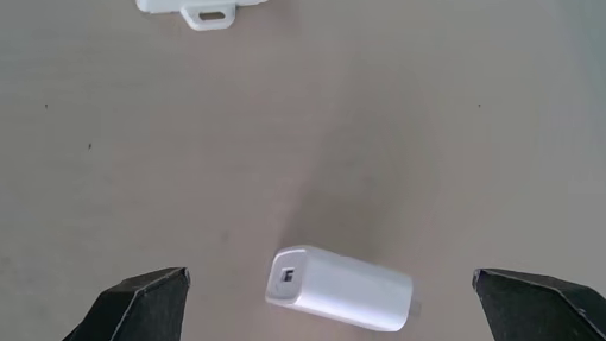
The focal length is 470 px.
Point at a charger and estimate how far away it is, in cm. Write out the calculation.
Location: (340, 289)
Edge pixels: (271, 269), (410, 306)
Size in the image = √((410 - 271)² + (306 - 269)²) = 144 px
True size ≈ 6.1 cm
Distance from the camera = focal length · true size / size in the image = 470 · 6.1 / 144 = 19.9 cm
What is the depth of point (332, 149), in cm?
23.0
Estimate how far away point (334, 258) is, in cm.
18.5
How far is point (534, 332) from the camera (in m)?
0.08
